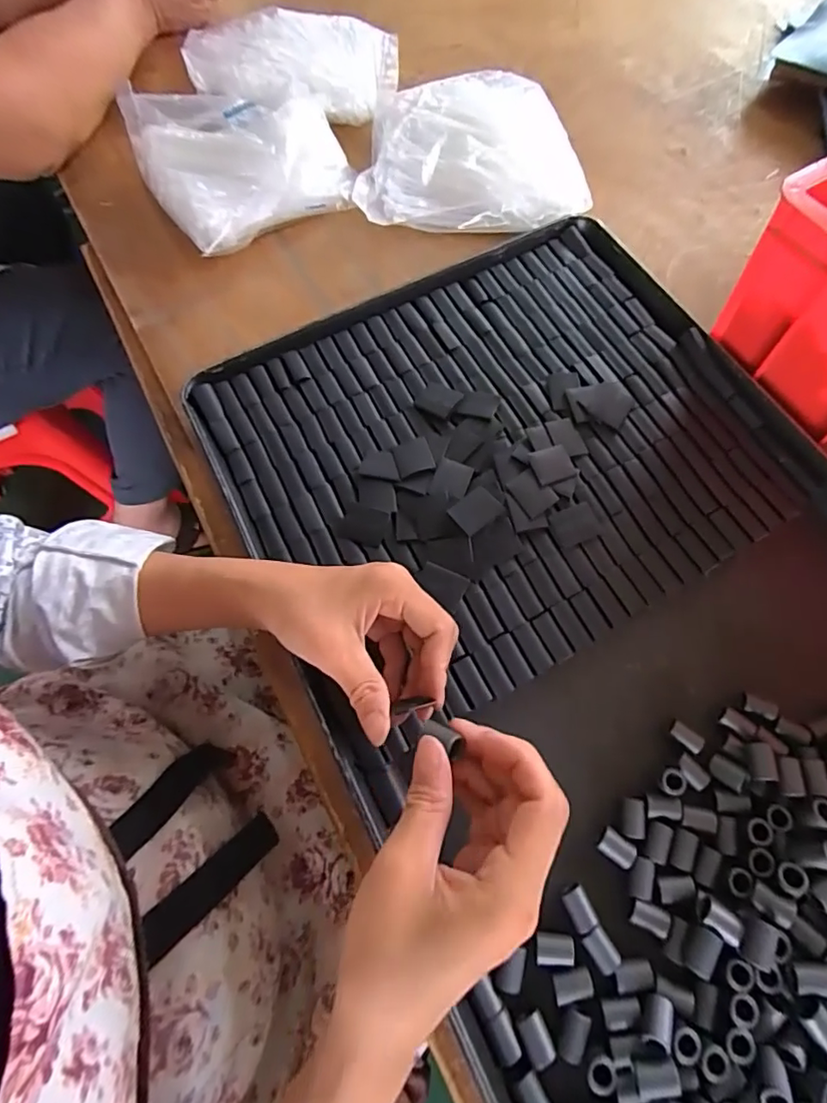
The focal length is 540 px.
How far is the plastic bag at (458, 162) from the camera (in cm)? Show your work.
Endpoints: (353, 190), (590, 190)
Real size: about 23.0 cm
Size in pixels = 590 - 353 = 237 px
Depth = focal length * real size / size in pixels = 540 * 23.0 / 237 = 52.4 cm
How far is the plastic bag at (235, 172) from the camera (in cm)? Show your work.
Endpoints: (139, 172), (354, 172)
Real size: about 21.0 cm
Size in pixels = 354 - 139 = 215 px
Depth = focal length * real size / size in pixels = 540 * 21.0 / 215 = 52.7 cm
